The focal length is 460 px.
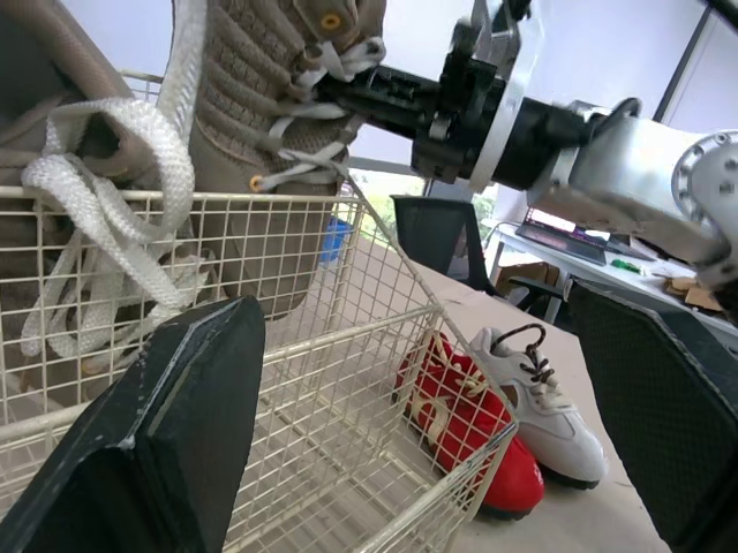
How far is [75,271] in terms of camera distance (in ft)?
0.579

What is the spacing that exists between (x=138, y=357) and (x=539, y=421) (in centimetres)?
36.9

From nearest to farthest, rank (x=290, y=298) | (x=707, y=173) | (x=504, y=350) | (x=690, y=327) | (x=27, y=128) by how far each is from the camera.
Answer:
(x=690, y=327)
(x=27, y=128)
(x=707, y=173)
(x=290, y=298)
(x=504, y=350)

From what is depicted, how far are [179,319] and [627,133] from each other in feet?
0.715

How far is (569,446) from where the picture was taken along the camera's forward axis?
355mm

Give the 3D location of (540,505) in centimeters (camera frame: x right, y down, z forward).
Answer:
(12.3, 16.8, 32.6)

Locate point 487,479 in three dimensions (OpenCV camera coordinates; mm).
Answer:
(67, 118, 259)

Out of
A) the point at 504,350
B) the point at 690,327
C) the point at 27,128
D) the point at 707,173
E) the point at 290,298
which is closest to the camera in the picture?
the point at 690,327

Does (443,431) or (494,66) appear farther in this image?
(443,431)

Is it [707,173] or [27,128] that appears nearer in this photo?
[27,128]

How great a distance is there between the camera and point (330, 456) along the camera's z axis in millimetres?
321

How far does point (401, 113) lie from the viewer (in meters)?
0.231

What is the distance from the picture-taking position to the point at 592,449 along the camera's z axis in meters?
0.356

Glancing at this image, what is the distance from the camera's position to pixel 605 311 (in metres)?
0.085

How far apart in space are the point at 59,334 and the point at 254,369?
135 millimetres

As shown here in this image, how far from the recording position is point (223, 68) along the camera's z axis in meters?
0.205

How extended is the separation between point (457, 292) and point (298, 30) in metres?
0.558

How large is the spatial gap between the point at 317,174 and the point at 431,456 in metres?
0.233

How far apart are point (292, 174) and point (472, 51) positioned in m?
0.108

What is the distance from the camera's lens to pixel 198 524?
0.203 ft

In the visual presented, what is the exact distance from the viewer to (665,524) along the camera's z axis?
2.66 inches

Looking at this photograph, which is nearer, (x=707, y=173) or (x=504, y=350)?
(x=707, y=173)

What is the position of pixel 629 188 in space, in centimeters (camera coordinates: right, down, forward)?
(12.1, -4.1, 21.1)
